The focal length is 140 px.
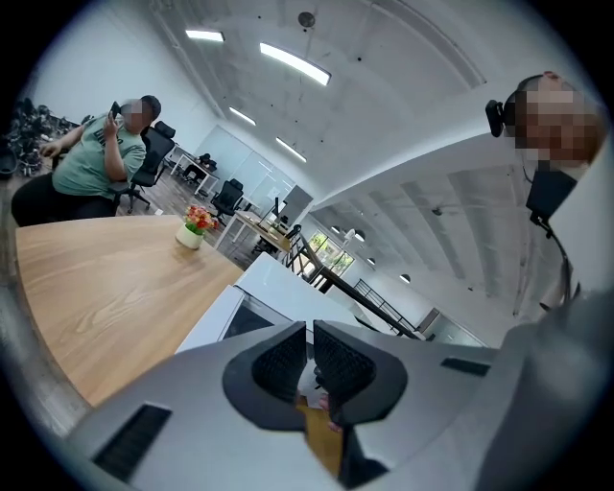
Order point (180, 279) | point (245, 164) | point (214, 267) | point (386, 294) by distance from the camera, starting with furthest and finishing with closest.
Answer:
point (386, 294)
point (245, 164)
point (214, 267)
point (180, 279)

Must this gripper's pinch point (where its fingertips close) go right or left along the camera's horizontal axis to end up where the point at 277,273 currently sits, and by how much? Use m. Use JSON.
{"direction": "left", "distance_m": 0.096}

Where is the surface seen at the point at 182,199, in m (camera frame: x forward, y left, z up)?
(2.446, 2.706, 1.025)

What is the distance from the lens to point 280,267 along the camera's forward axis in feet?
1.50

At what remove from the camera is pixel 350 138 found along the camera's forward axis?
277.9 centimetres

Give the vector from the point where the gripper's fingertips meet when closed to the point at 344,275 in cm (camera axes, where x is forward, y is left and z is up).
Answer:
(551.7, -141.0, -106.7)

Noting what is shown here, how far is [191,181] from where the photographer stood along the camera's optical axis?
11.028 feet

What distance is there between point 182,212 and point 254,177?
9.707 feet

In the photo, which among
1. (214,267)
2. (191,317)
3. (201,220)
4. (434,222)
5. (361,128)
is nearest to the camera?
(191,317)

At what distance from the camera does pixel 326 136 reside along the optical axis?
320.8 cm

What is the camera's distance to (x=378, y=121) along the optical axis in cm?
195.1

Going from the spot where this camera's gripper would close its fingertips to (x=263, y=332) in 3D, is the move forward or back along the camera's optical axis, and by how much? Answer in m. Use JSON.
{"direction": "back", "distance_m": 0.025}

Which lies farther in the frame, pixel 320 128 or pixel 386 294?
pixel 386 294

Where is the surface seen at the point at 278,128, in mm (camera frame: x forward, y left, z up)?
(3920, 998, 3894)

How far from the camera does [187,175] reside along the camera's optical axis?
3297mm

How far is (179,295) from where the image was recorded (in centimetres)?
35.0

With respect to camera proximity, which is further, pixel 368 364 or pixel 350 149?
pixel 350 149

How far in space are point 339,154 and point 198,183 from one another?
163.17 inches

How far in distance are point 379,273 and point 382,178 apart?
5431mm

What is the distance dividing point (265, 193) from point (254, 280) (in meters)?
5.02

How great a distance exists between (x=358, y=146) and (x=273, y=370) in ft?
12.56

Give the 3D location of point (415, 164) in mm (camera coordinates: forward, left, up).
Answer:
(904, -844, 661)

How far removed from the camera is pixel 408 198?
2967 millimetres

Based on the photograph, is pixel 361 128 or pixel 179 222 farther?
pixel 361 128

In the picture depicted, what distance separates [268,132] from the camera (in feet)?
13.67

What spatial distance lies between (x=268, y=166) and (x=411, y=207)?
4.55 metres

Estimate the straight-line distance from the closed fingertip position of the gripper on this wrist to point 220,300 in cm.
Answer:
14.7
